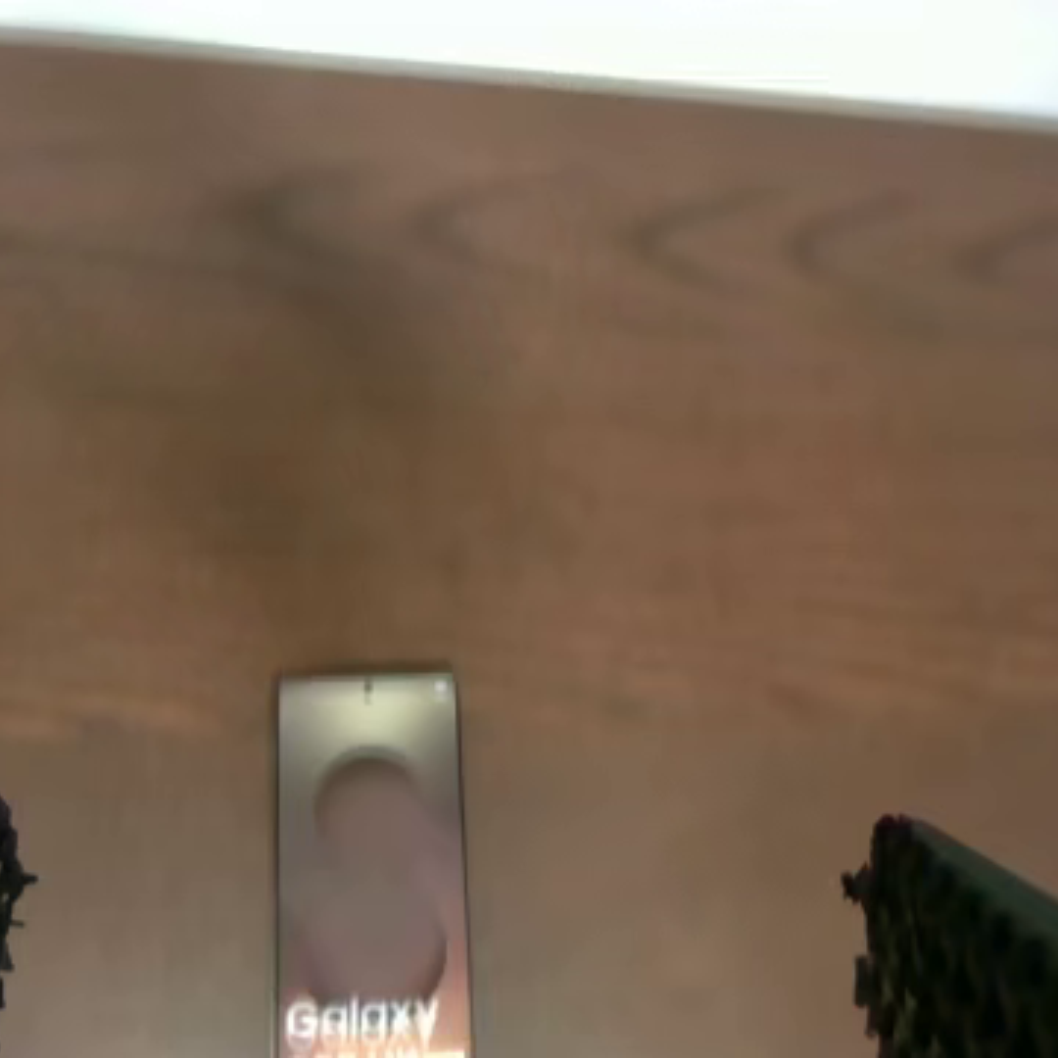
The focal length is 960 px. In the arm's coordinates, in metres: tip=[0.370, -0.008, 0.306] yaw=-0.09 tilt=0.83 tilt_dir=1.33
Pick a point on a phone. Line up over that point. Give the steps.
Phone: at (371, 812)
Going straight down, the gripper lands at: (323, 882)
Gap right in the image ≈ 0.019 m
Gap up in the image ≈ 0.028 m
Image right, in the arm's axes = (cos(yaw), sin(yaw)) = (cos(-0.09), sin(-0.09)) = (0.996, -0.090)
Image up, in the arm's axes = (-sin(yaw), cos(yaw)) = (0.090, 0.996)
Move = gap right × image right + gap up × image up = 0.019 × (0.996, -0.090) + 0.028 × (0.090, 0.996) = (0.021, 0.026) m
New position = tip + move = (0.370, -0.008) + (0.021, 0.026) = (0.391, 0.018) m
Distance to move = √(0.021² + 0.026²) = 0.033 m
Lined up before the move (within 0.02 m)? 0.033 ≥ 0.02, so no
